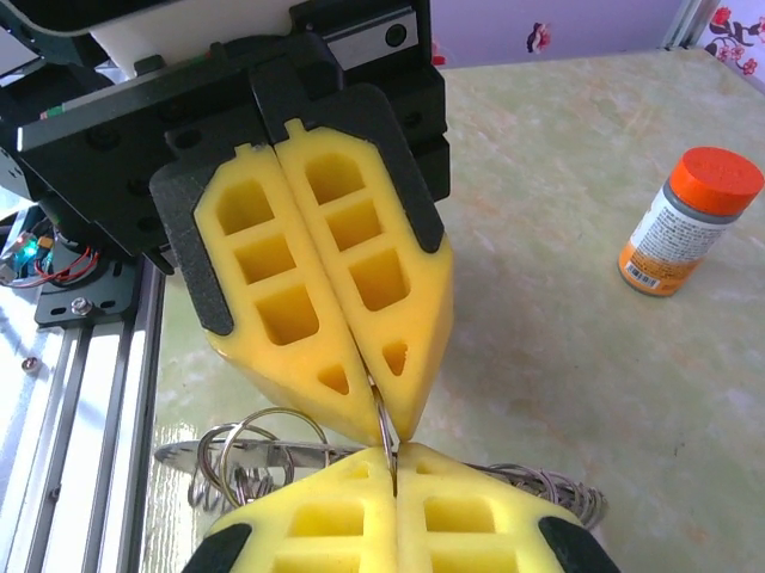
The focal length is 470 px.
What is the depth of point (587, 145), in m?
0.500
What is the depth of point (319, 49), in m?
0.106
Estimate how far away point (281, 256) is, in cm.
9.6
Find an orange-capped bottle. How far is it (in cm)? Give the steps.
Position in the image: (713, 184)
Edges: (656, 195), (713, 242)
Span in pixels = √((713 − 656)² + (242 − 195)²) = 74 px
Actual span ≈ 5.0 cm
Distance from the camera = focal length × actual span ÷ span in pixels = 470 × 5.0 ÷ 74 = 31.8 cm
